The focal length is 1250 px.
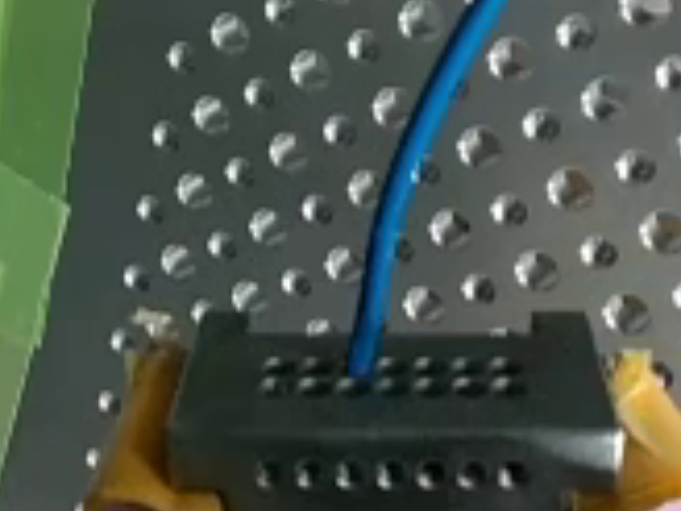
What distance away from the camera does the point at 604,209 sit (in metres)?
0.24

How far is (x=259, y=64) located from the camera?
266 mm

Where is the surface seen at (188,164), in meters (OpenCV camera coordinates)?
(-0.035, -0.021, 0.286)

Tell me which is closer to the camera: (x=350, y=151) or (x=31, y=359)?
(x=350, y=151)

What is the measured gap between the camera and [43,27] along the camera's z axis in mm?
288

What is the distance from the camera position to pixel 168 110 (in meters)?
0.28

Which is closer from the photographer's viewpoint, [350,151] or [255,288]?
[350,151]

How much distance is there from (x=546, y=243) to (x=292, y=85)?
0.06 meters

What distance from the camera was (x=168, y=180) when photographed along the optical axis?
0.951 ft

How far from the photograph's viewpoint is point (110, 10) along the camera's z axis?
27.8 cm

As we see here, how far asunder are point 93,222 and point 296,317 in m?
0.06

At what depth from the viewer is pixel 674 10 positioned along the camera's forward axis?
22.4 cm

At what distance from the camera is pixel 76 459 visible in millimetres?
341

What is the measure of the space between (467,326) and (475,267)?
0.01 meters

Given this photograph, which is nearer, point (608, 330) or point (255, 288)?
point (608, 330)

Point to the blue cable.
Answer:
(462,39)

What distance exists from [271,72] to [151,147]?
1.54 inches

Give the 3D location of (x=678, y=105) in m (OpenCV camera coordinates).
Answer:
(0.063, -0.028, 0.230)
